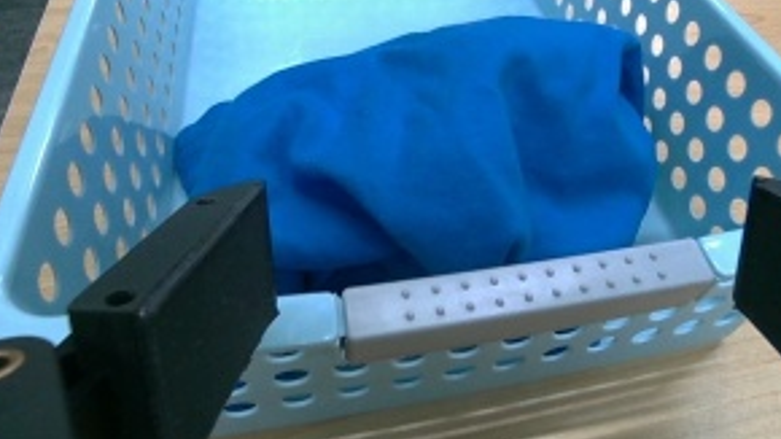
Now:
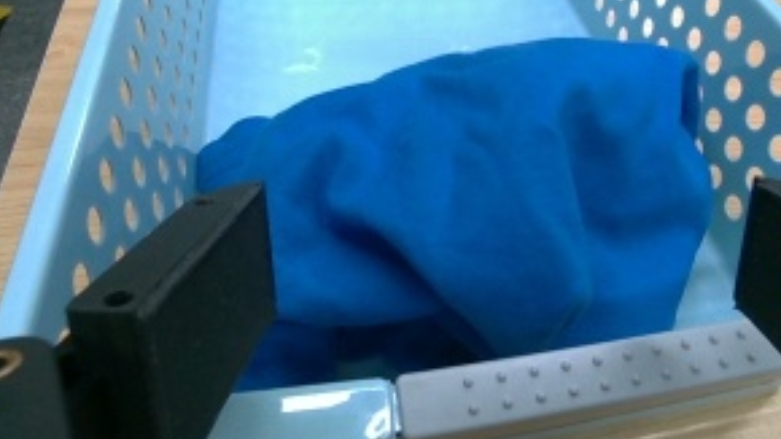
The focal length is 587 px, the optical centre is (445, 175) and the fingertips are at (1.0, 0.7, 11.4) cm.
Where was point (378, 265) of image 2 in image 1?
[335, 213]
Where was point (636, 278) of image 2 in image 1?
[579, 233]
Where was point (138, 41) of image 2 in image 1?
[116, 24]
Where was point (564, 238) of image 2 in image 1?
[502, 184]
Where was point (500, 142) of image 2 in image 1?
[449, 105]
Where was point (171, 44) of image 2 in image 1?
[149, 32]
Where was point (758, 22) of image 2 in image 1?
[694, 6]
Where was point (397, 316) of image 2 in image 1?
[354, 260]
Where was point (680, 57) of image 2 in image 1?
[620, 35]
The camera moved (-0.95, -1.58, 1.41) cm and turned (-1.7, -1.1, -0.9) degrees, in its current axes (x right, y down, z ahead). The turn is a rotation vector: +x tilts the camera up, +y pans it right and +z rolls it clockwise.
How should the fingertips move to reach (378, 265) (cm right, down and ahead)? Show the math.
Same point in image 1: (335, 213)
Lens distortion: small
Without the rotation = (335, 213) rotated by (1.7, 1.1, 0.9) degrees = (346, 194)
Disparity in y = 194 - 265 = -71 px
Pixels from centre = 194 - 175 = 19 px
Depth = (focal length · move down - pixels from centre · move ahead) / disparity = (587 · (-1.58) - 19 · 1.41) / (-71) = (-927.46 - 26.79) / (-71) = -954.25 / (-71) = 13.4 cm
Right of the camera = (x - centre x) · depth / focal length = (378 - 445) · 13.4 / 587 = -1.5 cm
Down from the camera = (y - centre y) · depth / focal length = (265 - 175) · 13.4 / 587 = 2.1 cm
Offset = (right, down, depth) - fingertips = (-1.5, 2.1, 13.4) - (1.0, 0.7, 11.4) = (-2.5, 1.4, 2.0) cm
Between the fingers? no
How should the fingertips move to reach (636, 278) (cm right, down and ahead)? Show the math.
Same point in image 1: (579, 233)
Lens distortion: small
Without the rotation = (579, 233) rotated by (1.7, 1.1, 0.9) degrees = (590, 218)
Disparity in y = 218 - 278 = -60 px
Pixels from centre = 218 - 175 = 43 px
Depth = (focal length · move down - pixels from centre · move ahead) / disparity = (587 · (-1.58) - 43 · 1.41) / (-60) = (-927.46 - 60.63) / (-60) = -988.09 / (-60) = 16.5 cm
Right of the camera = (x - centre x) · depth / focal length = (636 - 445) · 16.5 / 587 = 5.4 cm
Down from the camera = (y - centre y) · depth / focal length = (278 - 175) · 16.5 / 587 = 2.9 cm
Offset = (right, down, depth) - fingertips = (5.4, 2.9, 16.5) - (1.0, 0.7, 11.4) = (4.4, 2.2, 5.1) cm
Between the fingers? no
